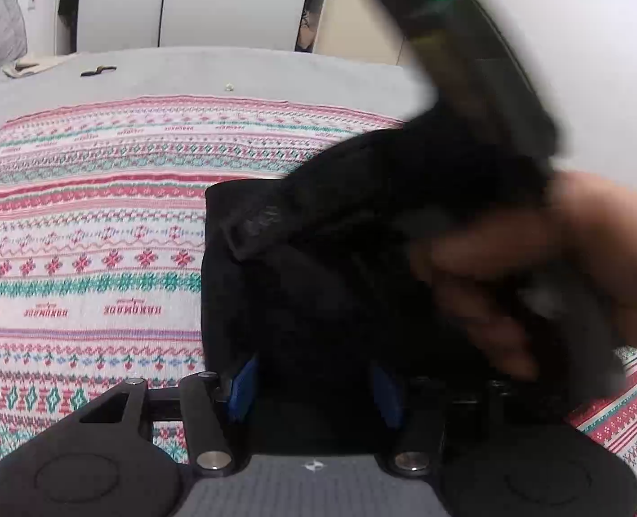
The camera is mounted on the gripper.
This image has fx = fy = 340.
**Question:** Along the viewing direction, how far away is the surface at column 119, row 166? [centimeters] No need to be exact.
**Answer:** 31 cm

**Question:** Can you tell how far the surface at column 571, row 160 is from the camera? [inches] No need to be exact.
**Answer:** 45 in

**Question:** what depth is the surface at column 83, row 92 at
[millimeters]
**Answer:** 534 mm

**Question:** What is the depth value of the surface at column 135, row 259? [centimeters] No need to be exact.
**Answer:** 22 cm

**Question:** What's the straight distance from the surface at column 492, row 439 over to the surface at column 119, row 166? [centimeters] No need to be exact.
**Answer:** 39 cm

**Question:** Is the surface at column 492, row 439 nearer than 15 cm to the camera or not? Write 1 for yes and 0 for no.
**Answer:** 1

